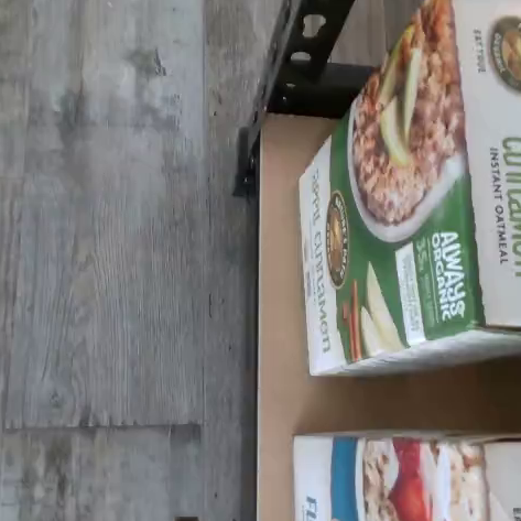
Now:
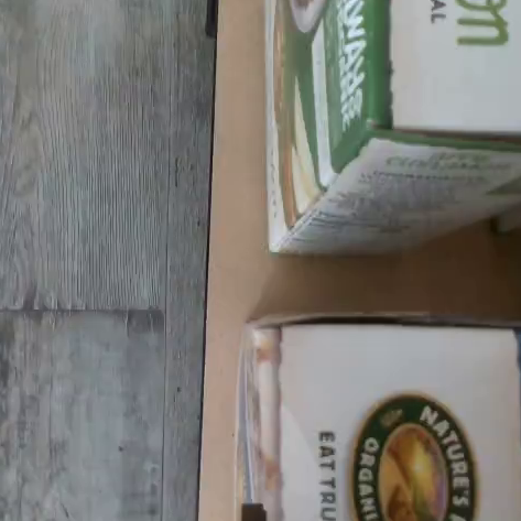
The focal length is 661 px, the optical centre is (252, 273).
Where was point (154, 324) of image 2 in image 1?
[193, 437]
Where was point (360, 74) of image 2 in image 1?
[461, 292]
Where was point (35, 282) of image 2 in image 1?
[90, 402]
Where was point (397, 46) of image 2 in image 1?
[483, 278]
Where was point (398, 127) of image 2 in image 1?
[489, 325]
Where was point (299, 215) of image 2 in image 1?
[368, 356]
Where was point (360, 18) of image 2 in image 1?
[458, 259]
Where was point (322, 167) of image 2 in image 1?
[410, 334]
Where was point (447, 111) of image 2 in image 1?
[515, 315]
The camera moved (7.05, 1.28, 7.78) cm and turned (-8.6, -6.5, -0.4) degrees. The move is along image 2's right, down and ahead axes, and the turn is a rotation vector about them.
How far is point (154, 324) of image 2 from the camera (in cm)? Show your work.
Same point in image 1: (193, 437)
Lens distortion: small
With the camera's turn undone = (193, 437) rotated by (8.6, 6.5, 0.4) degrees = (268, 334)
Disparity in x = 268 - 154 = 114 px
Pixels from centre = 268 - 252 = 16 px
Depth = (focal length * move right - pixels from centre * move ahead) / disparity = (661 * 7.05 - 16 * 7.78) / 114 = (4660.05 - 124.48) / 114 = 4535.57 / 114 = 39.8 cm
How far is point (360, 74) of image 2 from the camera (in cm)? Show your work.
Same point in image 1: (461, 292)
Lens distortion: small
With the camera's turn undone = (461, 292) rotated by (8.6, 6.5, 0.4) degrees = (549, 193)
Disparity in x = 549 - 360 = 189 px
Pixels from centre = 549 - 252 = 297 px
Depth = (focal length * move right - pixels from centre * move ahead) / disparity = (661 * 7.05 - 297 * 7.78) / 189 = (4660.05 - 2310.66) / 189 = 2349.39 / 189 = 12.4 cm
